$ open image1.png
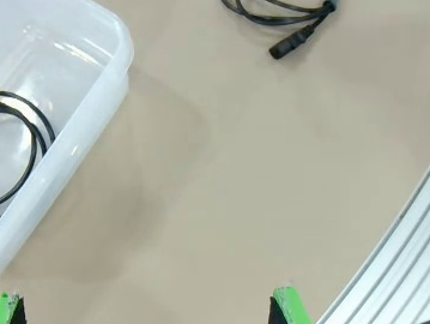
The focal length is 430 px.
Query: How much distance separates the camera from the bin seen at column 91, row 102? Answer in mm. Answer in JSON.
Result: {"estimate_mm": 385}
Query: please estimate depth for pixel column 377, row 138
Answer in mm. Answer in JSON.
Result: {"estimate_mm": 494}
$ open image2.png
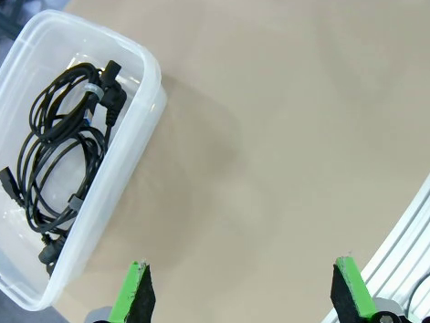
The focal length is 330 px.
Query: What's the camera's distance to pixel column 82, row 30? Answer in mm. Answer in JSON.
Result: {"estimate_mm": 347}
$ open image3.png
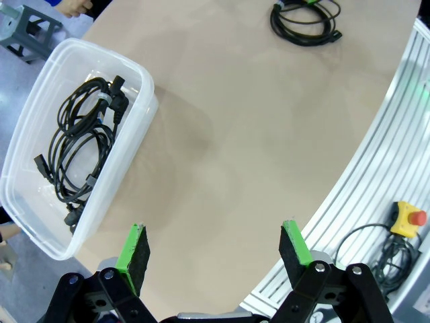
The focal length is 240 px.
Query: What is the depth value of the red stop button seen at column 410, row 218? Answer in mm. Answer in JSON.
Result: {"estimate_mm": 447}
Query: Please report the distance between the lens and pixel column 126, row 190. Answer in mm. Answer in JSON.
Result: {"estimate_mm": 423}
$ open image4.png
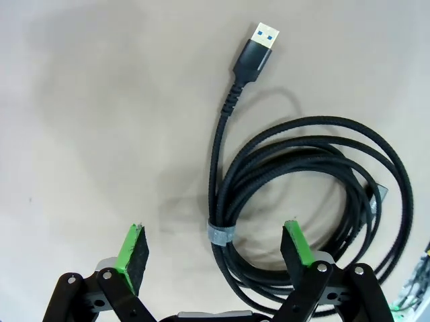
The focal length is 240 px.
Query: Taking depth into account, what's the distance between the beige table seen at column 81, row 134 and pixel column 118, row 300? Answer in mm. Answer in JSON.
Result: {"estimate_mm": 107}
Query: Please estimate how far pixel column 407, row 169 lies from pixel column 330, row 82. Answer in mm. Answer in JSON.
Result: {"estimate_mm": 117}
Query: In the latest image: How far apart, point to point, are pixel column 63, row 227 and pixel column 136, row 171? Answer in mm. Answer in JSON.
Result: {"estimate_mm": 81}
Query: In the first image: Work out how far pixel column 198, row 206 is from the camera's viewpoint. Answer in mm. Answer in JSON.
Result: {"estimate_mm": 472}
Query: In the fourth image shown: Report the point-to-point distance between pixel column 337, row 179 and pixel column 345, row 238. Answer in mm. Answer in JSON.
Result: {"estimate_mm": 51}
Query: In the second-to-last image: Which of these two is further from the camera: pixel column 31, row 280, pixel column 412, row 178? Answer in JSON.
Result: {"estimate": "pixel column 31, row 280"}
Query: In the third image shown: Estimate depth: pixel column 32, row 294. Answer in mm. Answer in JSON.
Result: {"estimate_mm": 1433}
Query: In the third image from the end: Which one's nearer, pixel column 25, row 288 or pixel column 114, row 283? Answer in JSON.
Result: {"estimate": "pixel column 25, row 288"}
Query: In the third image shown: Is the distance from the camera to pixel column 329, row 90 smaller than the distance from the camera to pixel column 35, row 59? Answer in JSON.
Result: {"estimate": true}
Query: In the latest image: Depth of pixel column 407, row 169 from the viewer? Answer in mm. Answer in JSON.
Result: {"estimate_mm": 168}
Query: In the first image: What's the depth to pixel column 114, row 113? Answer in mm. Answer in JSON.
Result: {"estimate_mm": 495}
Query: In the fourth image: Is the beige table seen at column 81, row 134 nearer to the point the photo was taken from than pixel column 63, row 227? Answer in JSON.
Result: {"estimate": true}
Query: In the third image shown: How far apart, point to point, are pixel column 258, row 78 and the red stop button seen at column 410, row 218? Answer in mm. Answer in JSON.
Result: {"estimate_mm": 492}
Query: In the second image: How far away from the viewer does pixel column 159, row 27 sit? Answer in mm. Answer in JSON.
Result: {"estimate_mm": 443}
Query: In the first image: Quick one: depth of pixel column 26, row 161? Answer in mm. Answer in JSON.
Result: {"estimate_mm": 474}
